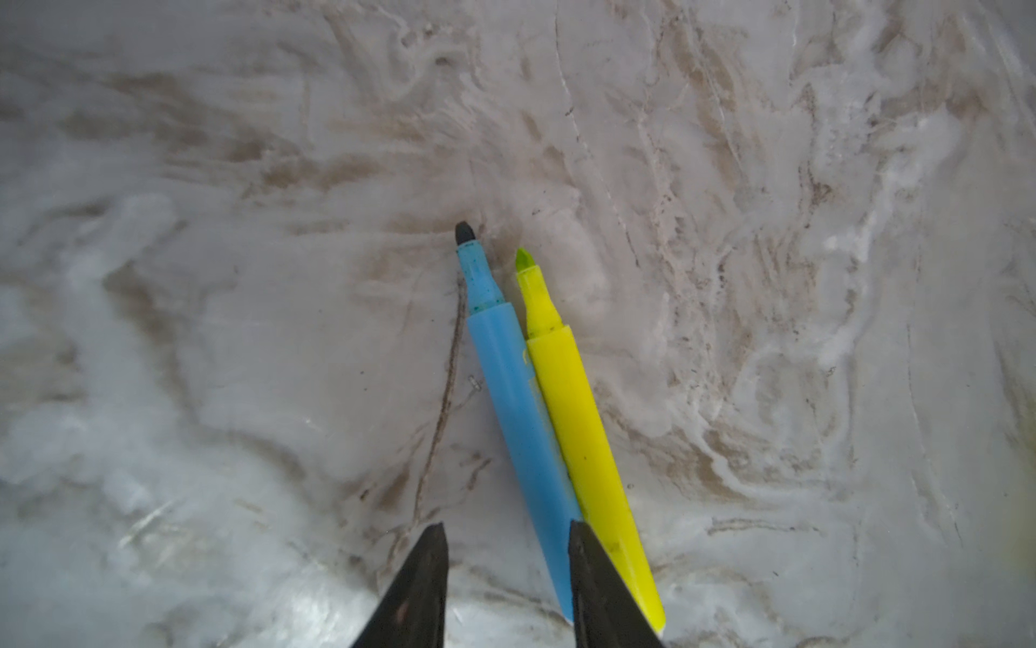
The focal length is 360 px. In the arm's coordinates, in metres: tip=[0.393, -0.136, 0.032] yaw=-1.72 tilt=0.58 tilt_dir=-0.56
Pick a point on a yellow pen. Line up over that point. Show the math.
Yellow pen: pixel (578, 414)
Going straight down, the gripper lands at: (490, 514)
Error right in the image ~ 0.025 m
Error up in the image ~ 0.030 m
Image right, in the arm's axes = (cos(yaw), sin(yaw)) = (cos(-1.72), sin(-1.72)) = (-0.149, -0.989)
Image up, in the arm's axes = (-sin(yaw), cos(yaw)) = (0.989, -0.149)
Move = error right * image right + error up * image up = 0.025 * (-0.149, -0.989) + 0.030 * (0.989, -0.149) = (0.026, -0.029) m
Target = tip + move = (0.393, -0.136) + (0.026, -0.029) = (0.419, -0.165) m
Distance to move = sqrt(0.026**2 + (-0.029)**2) = 0.039 m
Lined up to begin with (within 0.02 m)? 0.039 >= 0.02, so no
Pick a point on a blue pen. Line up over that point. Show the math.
Blue pen: pixel (516, 403)
Going straight down, the gripper lands at: (490, 514)
Error right in the image ~ 0.005 m
Error up in the image ~ 0.033 m
Image right, in the arm's axes = (cos(yaw), sin(yaw)) = (cos(-1.72), sin(-1.72)) = (-0.149, -0.989)
Image up, in the arm's axes = (-sin(yaw), cos(yaw)) = (0.989, -0.149)
Move = error right * image right + error up * image up = 0.005 * (-0.149, -0.989) + 0.033 * (0.989, -0.149) = (0.032, -0.010) m
Target = tip + move = (0.393, -0.136) + (0.032, -0.010) = (0.425, -0.146) m
Distance to move = sqrt(0.032**2 + (-0.010)**2) = 0.034 m
Lined up to begin with (within 0.02 m)? 0.034 >= 0.02, so no
